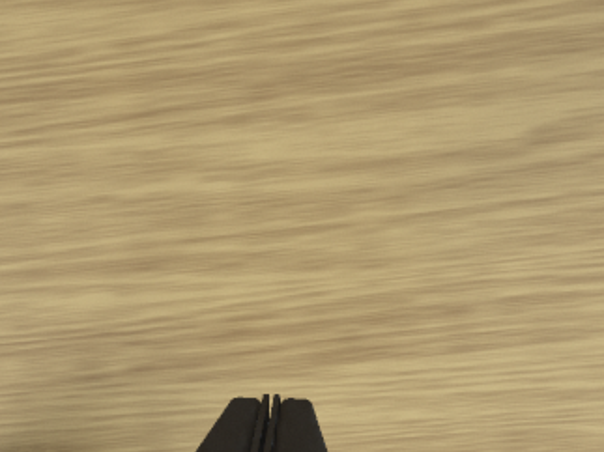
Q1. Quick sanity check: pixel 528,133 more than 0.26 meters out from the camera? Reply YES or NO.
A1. NO.

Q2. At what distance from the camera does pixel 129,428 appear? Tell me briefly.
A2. 0.159 meters from the camera.

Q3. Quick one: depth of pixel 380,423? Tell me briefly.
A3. Around 0.155 meters.

